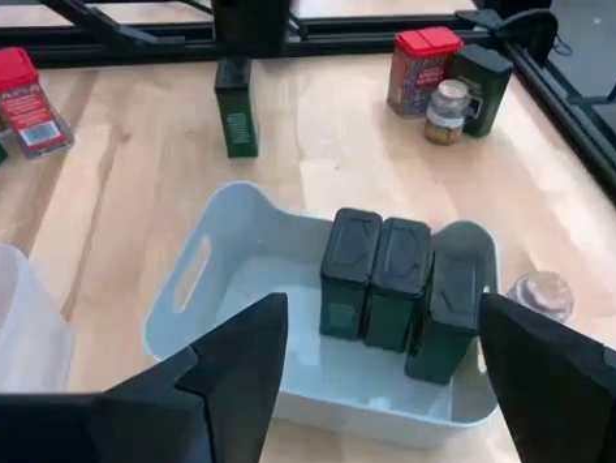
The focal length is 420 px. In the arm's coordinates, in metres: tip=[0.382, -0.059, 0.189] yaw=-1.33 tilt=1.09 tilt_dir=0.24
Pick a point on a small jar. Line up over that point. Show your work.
Small jar: pixel (541, 296)
Spot straight below the gripper: below the picture
Gap right in the picture ~ 0.118 m
Gap up in the picture ~ 0.095 m
Picture right, in the arm's axes = (cos(yaw), sin(yaw)) = (cos(-1.33), sin(-1.33)) = (0.238, -0.971)
Picture up, in the arm's axes = (-sin(yaw), cos(yaw)) = (0.971, 0.238)
Move = gap right * picture right + gap up * picture up = 0.118 * (0.238, -0.971) + 0.095 * (0.971, 0.238) = (0.120, -0.092) m
New position = tip + move = (0.382, -0.059) + (0.120, -0.092) = (0.502, -0.151) m
Length of the move = sqrt(0.120**2 + (-0.092)**2) = 0.151 m
Lined up already (within 0.02 m)? 0.151 >= 0.02, so no
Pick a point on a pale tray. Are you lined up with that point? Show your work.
Pale tray: pixel (231, 281)
Spot straight below the gripper: below the picture
Gap right in the picture ~ -0.100 m
Gap up in the picture ~ 0.136 m
Picture right, in the arm's axes = (cos(yaw), sin(yaw)) = (cos(-1.33), sin(-1.33)) = (0.238, -0.971)
Picture up, in the arm's axes = (-sin(yaw), cos(yaw)) = (0.971, 0.238)
Move = gap right * picture right + gap up * picture up = -0.100 * (0.238, -0.971) + 0.136 * (0.971, 0.238) = (0.108, 0.129) m
New position = tip + move = (0.382, -0.059) + (0.108, 0.129) = (0.490, 0.070) m
Length of the move = sqrt(0.108**2 + 0.129**2) = 0.168 m
Lined up (within 0.02 m)? 0.168 >= 0.02, so no
